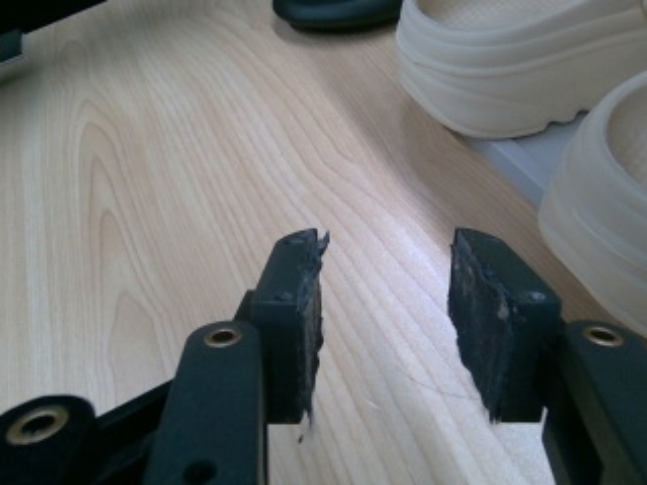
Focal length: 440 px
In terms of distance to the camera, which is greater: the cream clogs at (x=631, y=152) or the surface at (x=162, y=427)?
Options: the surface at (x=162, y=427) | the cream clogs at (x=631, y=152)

the cream clogs at (x=631, y=152)

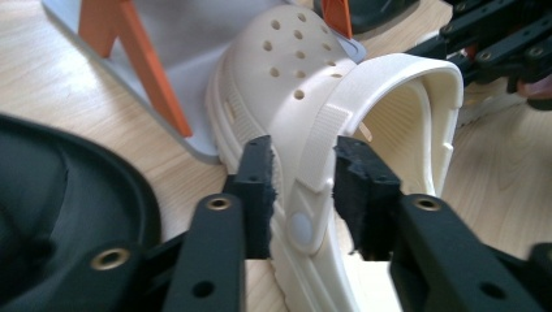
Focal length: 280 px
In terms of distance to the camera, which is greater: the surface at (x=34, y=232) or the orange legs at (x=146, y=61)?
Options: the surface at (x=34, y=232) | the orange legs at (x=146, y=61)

the orange legs at (x=146, y=61)

